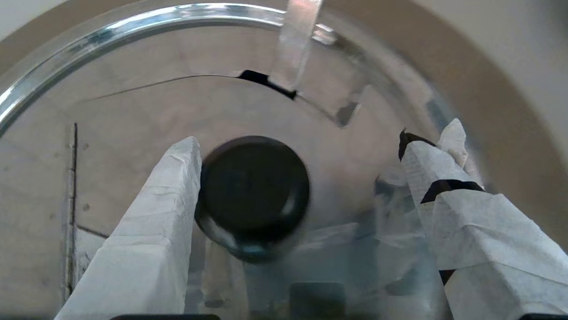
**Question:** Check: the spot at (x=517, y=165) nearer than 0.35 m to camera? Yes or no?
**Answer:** yes

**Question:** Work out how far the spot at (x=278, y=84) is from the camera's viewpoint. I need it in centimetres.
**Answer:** 15.8 cm

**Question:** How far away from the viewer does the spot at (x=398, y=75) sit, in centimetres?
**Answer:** 15.2 cm

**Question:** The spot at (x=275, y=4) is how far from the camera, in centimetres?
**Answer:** 17.4 cm

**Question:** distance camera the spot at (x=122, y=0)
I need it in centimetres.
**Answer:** 18.3 cm

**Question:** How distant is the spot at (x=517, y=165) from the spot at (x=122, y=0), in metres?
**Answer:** 0.208 m

